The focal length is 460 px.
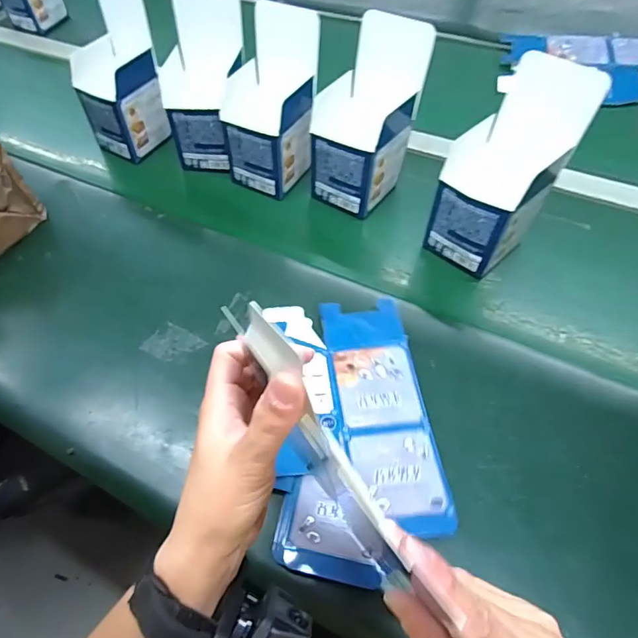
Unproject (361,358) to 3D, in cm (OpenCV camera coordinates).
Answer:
(3.9, 4.2, 46.8)

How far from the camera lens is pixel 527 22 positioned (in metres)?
0.843

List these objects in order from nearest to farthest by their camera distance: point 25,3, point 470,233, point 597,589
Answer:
point 597,589 → point 470,233 → point 25,3

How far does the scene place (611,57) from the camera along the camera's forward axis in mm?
736

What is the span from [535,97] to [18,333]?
1.912 ft

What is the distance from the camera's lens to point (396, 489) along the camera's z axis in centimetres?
39.3

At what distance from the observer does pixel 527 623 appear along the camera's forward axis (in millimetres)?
208

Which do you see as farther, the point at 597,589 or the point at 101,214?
the point at 101,214

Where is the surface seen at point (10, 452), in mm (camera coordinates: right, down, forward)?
(-441, 191, 601)

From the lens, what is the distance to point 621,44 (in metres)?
0.748

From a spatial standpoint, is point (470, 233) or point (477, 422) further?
point (470, 233)

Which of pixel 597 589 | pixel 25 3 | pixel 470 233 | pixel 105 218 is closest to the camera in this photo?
pixel 597 589

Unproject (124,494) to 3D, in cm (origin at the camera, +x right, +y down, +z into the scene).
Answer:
(-18.0, 16.3, 39.8)

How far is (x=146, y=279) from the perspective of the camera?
533 mm

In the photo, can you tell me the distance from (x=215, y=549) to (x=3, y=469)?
0.551m

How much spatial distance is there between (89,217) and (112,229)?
40 mm

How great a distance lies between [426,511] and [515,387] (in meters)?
0.159

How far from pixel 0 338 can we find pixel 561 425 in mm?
580

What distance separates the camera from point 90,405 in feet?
1.447

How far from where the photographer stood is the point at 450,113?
70.0 cm

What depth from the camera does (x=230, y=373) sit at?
0.832 feet

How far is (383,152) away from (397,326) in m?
0.196

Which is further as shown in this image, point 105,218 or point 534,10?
point 534,10
